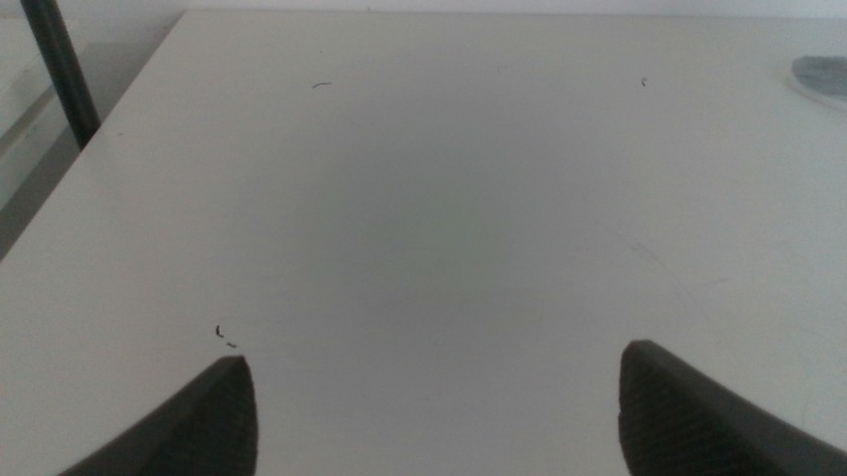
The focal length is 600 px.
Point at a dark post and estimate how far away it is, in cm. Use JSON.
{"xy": [60, 72], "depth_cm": 37.7}
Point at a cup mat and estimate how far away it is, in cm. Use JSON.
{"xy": [823, 77], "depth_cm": 47.8}
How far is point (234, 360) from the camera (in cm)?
11.4
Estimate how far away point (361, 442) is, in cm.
23.3
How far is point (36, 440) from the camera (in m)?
0.231
